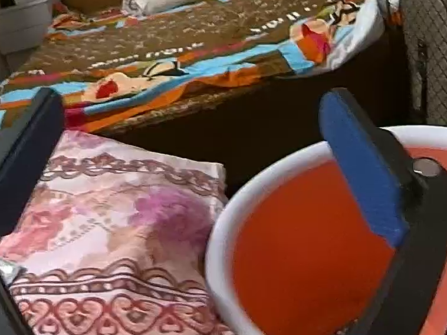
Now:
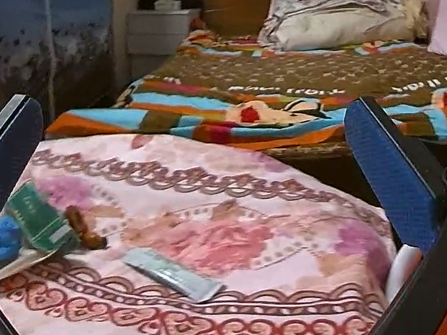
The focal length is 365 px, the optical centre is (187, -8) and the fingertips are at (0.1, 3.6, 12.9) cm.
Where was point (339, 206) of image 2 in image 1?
[146, 174]
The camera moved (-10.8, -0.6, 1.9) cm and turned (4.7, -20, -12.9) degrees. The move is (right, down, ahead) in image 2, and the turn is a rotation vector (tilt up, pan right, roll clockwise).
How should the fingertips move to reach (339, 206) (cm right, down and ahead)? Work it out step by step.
Match in image 1: (146, 174)
Lens distortion: too large to triangulate
Estimated depth ≈ 25.6 cm
Right of the camera ≈ 13.2 cm
Down from the camera ≈ 18.6 cm
Offset = (right, down, depth) - fingertips = (13.2, 18.6, 25.6) - (0.1, 3.6, 12.9) = (13.1, 15.0, 12.7) cm
If I closed now, would that point be between the fingertips? no
